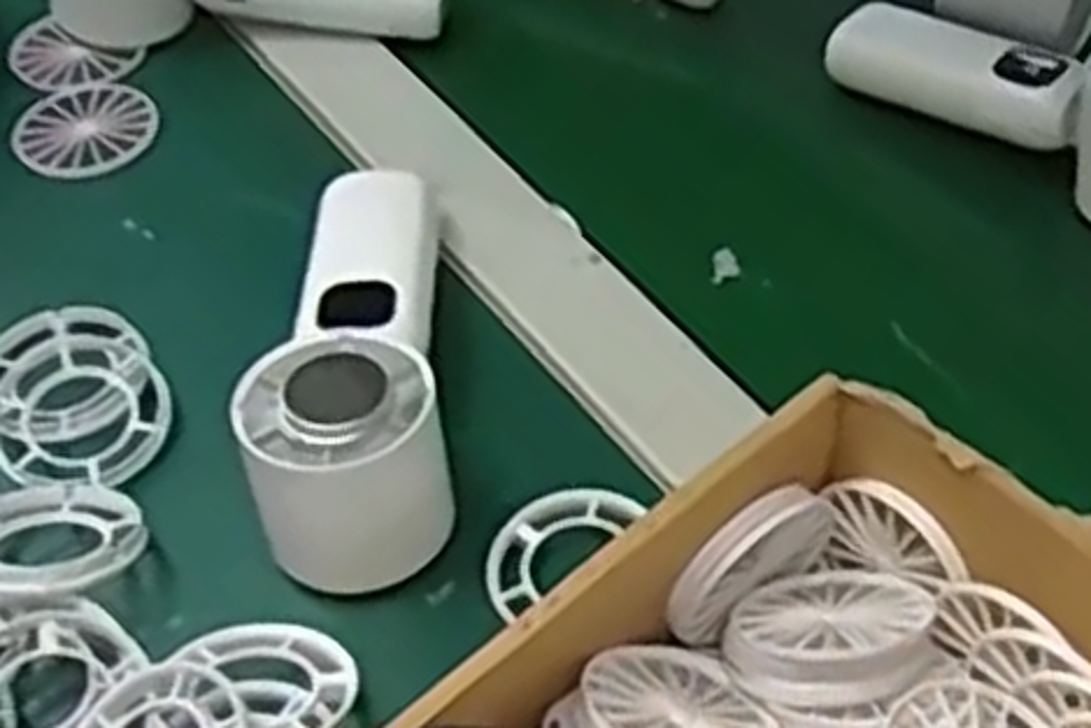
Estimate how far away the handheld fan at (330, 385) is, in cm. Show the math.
Opposite edges: (338, 176), (365, 596)
Real size: about 12.8 cm
Apparent size = sqrt((365 - 338)^2 + (596 - 176)^2) = 421 px
Focal length: about 1530 px
Distance = focal length * real size / apparent size = 1530 * 12.8 / 421 = 46.5 cm
